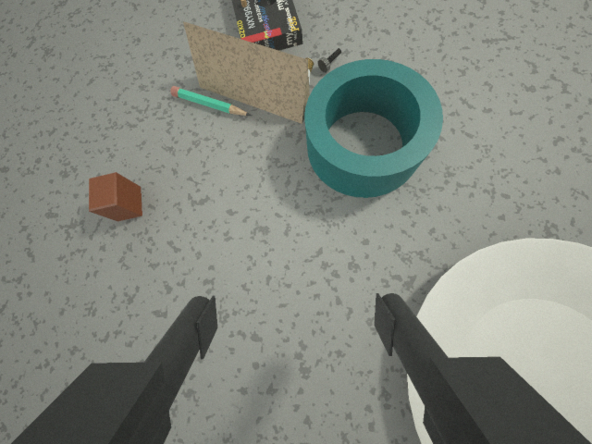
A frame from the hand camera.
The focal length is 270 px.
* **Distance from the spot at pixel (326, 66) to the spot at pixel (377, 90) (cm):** 7.1
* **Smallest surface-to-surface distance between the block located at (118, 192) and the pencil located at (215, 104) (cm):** 10.6
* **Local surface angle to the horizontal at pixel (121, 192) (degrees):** 90
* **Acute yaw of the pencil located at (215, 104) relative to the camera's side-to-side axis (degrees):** 23
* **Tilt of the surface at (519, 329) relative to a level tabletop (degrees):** 0
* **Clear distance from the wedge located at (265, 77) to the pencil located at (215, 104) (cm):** 1.1
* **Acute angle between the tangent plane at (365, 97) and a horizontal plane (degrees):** 90
